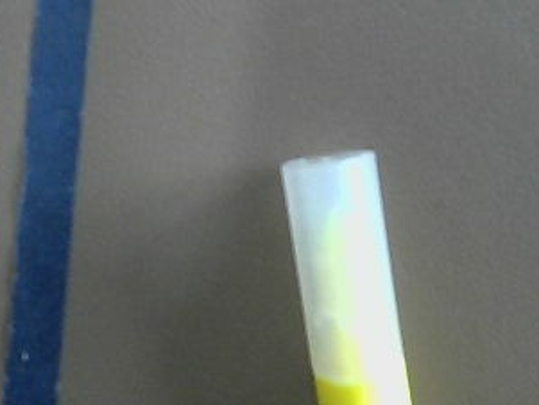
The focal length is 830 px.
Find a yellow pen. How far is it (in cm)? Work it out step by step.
Position in the image: (333, 201)
Edges: (314, 373), (403, 360)
Apparent size = sqrt((403 - 314)**2 + (373 - 360)**2) = 90 px
True size ~ 1.5 cm
Distance = focal length * true size / apparent size = 830 * 1.5 / 90 = 13.8 cm
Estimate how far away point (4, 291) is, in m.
0.148
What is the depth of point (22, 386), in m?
0.149
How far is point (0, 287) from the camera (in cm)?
14.8
